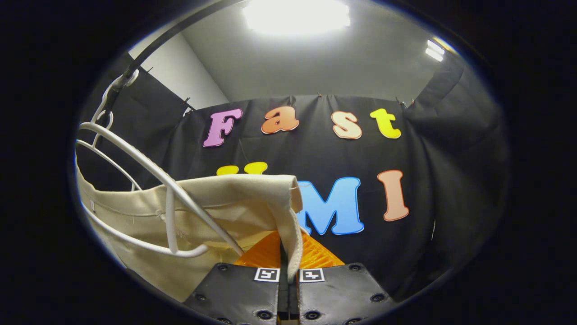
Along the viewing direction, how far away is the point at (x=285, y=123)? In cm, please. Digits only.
79.7
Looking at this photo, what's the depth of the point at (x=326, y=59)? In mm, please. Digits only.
1451
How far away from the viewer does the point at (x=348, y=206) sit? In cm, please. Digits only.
56.8
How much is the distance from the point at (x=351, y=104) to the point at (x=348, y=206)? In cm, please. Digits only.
74.0
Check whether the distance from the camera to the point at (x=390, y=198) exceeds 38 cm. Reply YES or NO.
YES
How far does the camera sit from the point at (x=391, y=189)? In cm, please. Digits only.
57.2
